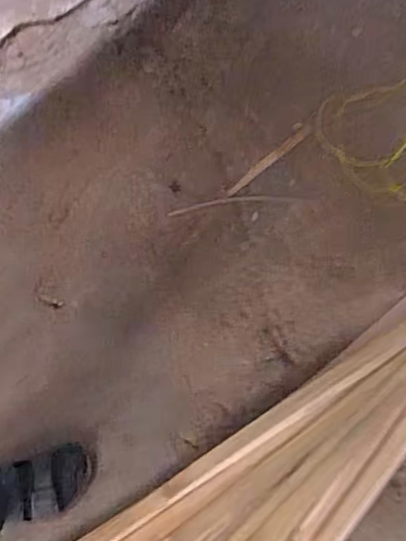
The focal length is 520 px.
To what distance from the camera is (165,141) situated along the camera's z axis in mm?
1040

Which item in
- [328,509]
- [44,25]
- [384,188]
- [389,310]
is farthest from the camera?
[44,25]

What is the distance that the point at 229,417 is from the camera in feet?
2.85

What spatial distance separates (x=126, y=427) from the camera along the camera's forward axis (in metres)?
0.89

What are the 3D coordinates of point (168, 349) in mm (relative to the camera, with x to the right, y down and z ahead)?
(-60, 138, 922)

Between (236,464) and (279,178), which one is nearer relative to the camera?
(236,464)

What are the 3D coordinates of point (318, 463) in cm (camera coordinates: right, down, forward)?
(17.9, 29.7, 79.7)

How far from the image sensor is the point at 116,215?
977mm

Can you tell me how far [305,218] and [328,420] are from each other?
1.213 feet

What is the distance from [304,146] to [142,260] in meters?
0.39

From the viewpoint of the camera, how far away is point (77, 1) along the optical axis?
1.09m

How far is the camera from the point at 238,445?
0.83 metres

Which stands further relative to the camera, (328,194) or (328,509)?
(328,194)

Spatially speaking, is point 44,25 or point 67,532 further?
point 44,25

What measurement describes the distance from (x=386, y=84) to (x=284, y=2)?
0.992 feet

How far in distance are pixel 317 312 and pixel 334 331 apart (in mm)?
45

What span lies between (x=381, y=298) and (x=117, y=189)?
1.718 ft

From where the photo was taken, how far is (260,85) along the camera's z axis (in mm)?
1065

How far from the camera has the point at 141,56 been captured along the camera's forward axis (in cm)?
108.4

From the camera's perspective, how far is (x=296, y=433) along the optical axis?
32.13 inches

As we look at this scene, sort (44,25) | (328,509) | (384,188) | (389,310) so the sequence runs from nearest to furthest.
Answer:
(328,509) < (389,310) < (384,188) < (44,25)

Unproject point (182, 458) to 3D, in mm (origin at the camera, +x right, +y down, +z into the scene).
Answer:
(-31, 303, 849)

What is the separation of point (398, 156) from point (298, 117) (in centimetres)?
21.2
